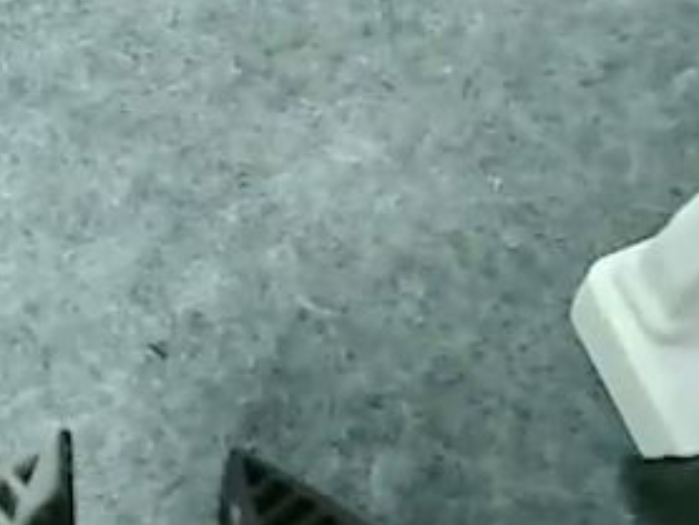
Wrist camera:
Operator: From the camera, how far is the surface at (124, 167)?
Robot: Approximately 184mm.
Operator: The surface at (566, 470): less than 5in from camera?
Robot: no
